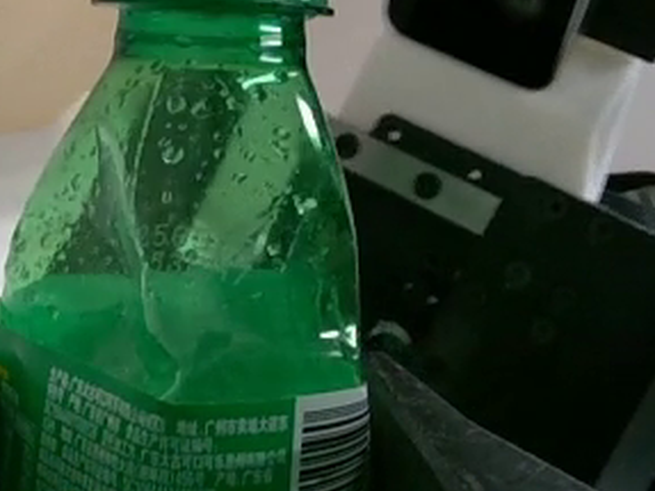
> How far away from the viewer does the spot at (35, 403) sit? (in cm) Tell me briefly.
10.9 centimeters.
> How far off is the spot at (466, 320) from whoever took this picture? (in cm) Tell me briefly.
About 19.4 centimeters.
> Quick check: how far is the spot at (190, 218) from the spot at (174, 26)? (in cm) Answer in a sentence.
My estimate is 2.5 centimeters.
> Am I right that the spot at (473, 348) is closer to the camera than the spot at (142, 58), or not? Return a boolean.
False
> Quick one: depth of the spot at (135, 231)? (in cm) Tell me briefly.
Maybe 11.0 centimeters.
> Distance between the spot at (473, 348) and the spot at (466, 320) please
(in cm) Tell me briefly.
Best guess: 0.6 centimeters.
